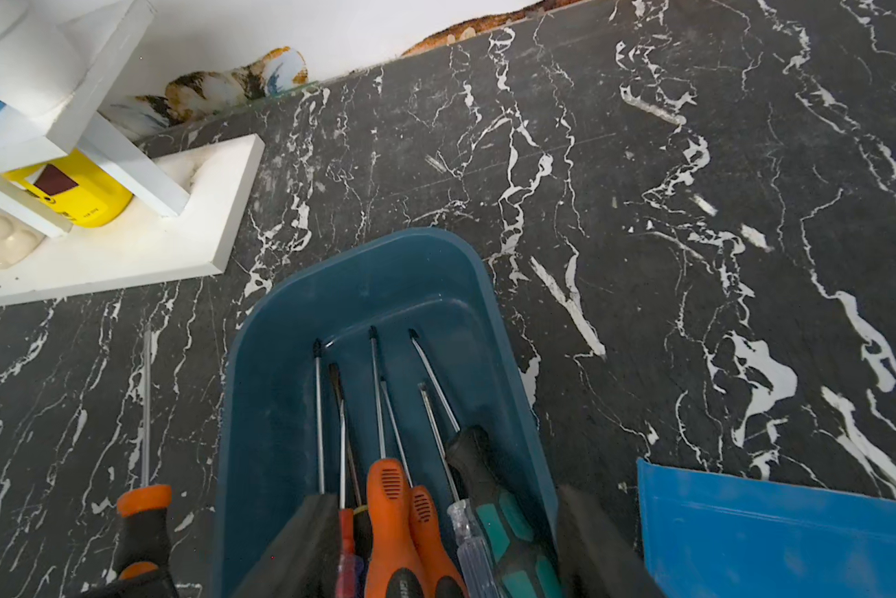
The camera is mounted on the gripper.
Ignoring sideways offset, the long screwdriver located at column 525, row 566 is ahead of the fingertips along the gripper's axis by 2.7 inches.
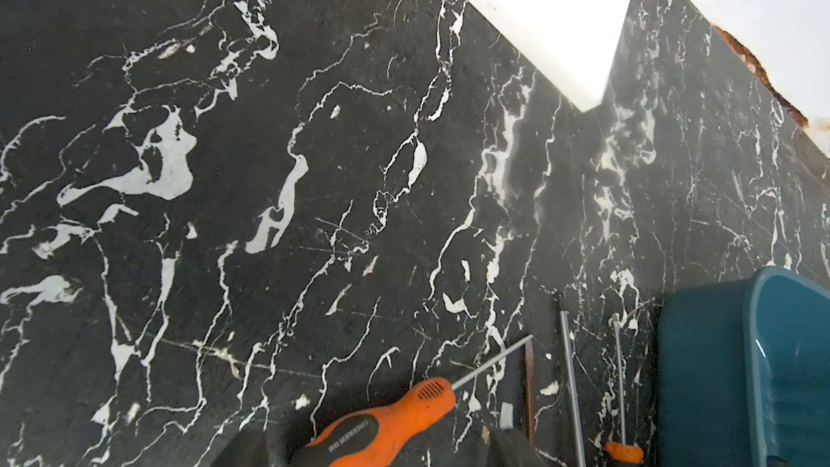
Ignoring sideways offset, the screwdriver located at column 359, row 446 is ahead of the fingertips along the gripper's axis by 2.2 inches.
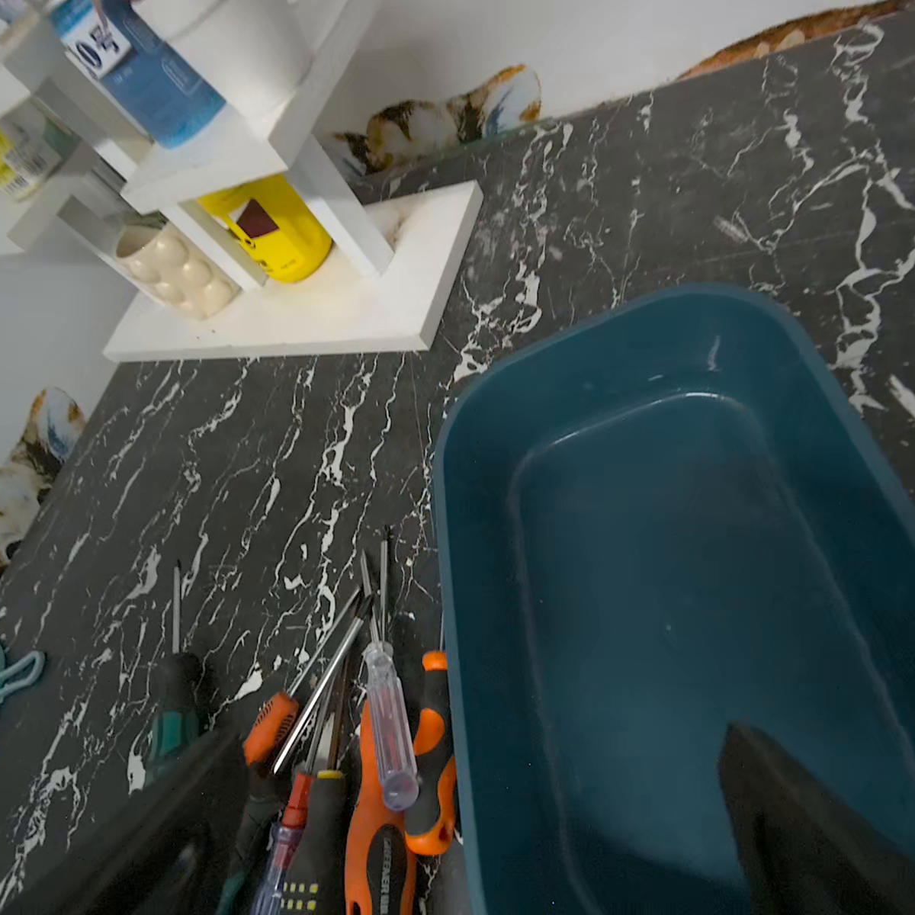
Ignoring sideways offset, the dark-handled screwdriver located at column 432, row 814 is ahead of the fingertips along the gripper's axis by 3.2 inches.
